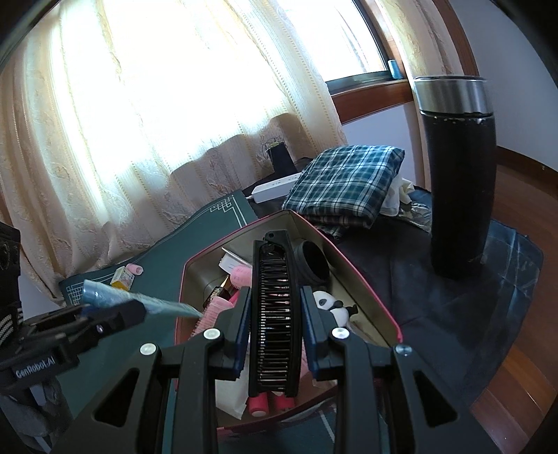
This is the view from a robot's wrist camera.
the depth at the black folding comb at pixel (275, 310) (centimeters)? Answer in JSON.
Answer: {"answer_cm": 10.8}
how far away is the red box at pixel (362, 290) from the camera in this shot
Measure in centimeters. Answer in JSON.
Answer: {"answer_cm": 16.1}
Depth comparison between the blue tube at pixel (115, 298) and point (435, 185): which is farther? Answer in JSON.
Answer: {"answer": "point (435, 185)"}
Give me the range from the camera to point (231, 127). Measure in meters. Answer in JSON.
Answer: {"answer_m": 0.552}
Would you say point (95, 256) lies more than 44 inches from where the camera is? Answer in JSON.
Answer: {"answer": false}
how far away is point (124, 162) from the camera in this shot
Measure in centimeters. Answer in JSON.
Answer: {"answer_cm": 45.4}
